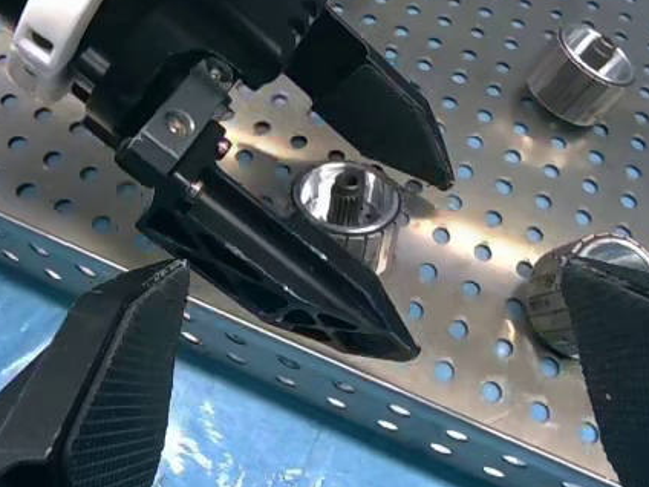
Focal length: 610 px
Find the distance between point <547, 440> and the camera.
18.7 cm
does point <410, 475> sit closer to the lens than point <230, 86> does
True or false?
False
How far apart, point to point, are point <230, 86> and point <224, 71>?
0.4 cm
